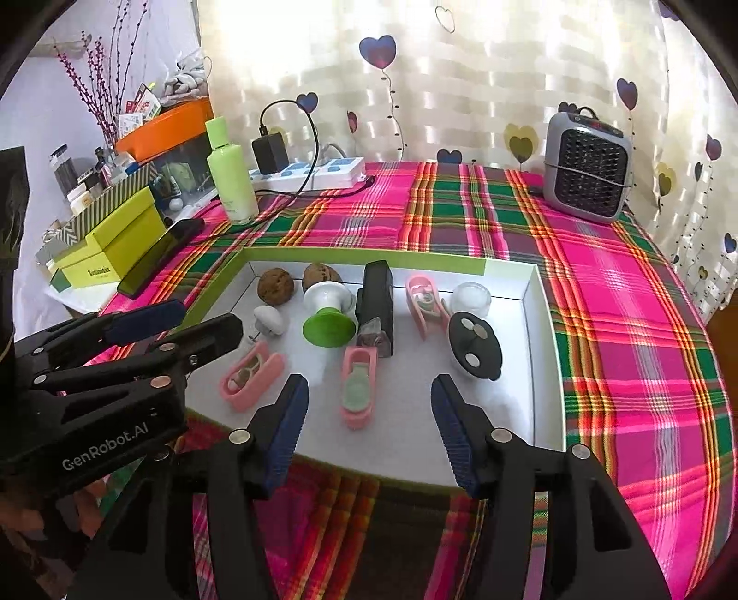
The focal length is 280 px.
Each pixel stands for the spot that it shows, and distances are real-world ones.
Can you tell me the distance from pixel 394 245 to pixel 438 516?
8.87 inches

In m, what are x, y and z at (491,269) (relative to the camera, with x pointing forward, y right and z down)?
(0.185, 0.087, -0.028)

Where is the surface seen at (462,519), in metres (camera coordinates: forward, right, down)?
(0.105, 0.047, 0.103)

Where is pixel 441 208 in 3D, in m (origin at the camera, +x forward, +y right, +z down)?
(0.311, 0.087, -0.118)

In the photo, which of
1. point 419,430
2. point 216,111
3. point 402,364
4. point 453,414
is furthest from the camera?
point 216,111

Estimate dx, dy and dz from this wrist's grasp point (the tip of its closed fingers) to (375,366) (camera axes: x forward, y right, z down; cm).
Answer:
(2.3, 0.3, -0.5)

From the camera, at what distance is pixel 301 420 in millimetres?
102

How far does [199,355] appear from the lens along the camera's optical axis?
105 mm

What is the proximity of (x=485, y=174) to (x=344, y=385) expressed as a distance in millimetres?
398

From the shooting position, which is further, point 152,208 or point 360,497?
point 152,208

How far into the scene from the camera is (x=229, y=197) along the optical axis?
321 mm

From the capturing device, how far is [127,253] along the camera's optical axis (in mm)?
330

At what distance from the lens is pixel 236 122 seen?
1.535 ft

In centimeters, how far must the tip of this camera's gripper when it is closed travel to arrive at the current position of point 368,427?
3.5

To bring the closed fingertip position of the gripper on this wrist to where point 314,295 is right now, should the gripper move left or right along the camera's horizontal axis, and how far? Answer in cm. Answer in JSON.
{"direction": "left", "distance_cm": 3.6}

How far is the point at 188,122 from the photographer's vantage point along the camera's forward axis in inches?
14.93

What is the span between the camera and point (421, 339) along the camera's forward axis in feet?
0.60

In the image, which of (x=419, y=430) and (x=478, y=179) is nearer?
(x=419, y=430)

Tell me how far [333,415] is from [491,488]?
0.361ft

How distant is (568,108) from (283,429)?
22.05 inches

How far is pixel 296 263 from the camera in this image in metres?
0.23

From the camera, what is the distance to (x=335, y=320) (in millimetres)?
171

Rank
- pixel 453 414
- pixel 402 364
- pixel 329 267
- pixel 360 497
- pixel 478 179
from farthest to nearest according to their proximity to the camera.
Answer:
pixel 478 179, pixel 329 267, pixel 402 364, pixel 360 497, pixel 453 414

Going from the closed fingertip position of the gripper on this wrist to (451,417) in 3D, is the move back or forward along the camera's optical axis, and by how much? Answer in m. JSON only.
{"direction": "back", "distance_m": 0.039}

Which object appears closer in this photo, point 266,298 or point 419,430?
point 419,430

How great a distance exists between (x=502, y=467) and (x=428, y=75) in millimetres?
509

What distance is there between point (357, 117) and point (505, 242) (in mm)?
370
